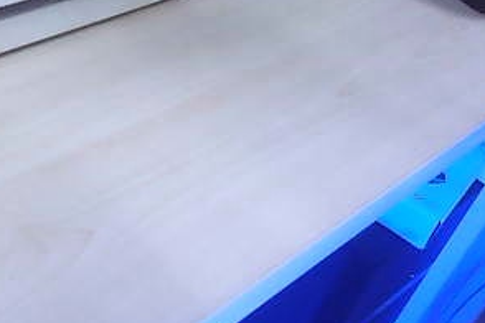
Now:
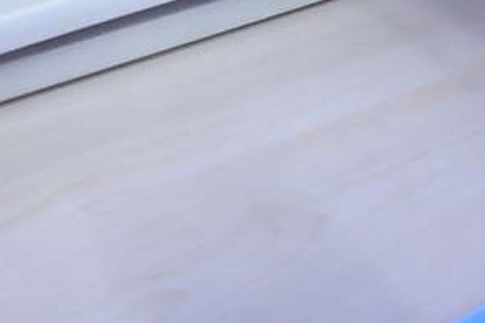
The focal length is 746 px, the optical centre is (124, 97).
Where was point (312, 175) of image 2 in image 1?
[79, 193]
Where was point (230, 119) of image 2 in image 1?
[0, 142]
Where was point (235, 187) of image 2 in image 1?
[3, 209]
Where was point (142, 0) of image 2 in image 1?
out of view
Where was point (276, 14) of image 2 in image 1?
[48, 36]
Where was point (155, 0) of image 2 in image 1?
out of view
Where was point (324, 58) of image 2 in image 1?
[94, 79]
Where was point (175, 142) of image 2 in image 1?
out of view
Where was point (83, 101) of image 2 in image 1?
out of view
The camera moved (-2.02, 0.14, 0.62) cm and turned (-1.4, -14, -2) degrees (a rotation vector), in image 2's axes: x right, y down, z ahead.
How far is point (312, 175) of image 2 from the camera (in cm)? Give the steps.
Same point in image 1: (79, 193)
Lens distortion: small
Without the rotation = (79, 193) rotated by (1.4, 14, 2) degrees = (260, 177)
Disparity in x = 260 - 312 = -52 px
Pixels from centre = 260 - 124 = 136 px
Depth = (focal length · move right - pixels from centre · move ahead) / disparity = (746 · (-2.02) - 136 · 0.62) / (-52) = (-1506.92 - 84.32) / (-52) = -1591.24 / (-52) = 30.6 cm
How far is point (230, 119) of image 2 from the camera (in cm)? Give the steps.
Same point in image 1: (0, 142)
Lens distortion: small
Without the rotation = (0, 142) rotated by (1.4, 14, 2) degrees = (182, 122)
Disparity in x = 182 - 230 = -48 px
Pixels from centre = 182 - 124 = 58 px
Depth = (focal length · move right - pixels from centre · move ahead) / disparity = (746 · (-2.02) - 58 · 0.62) / (-48) = (-1506.92 - 35.96) / (-48) = -1542.88 / (-48) = 32.1 cm
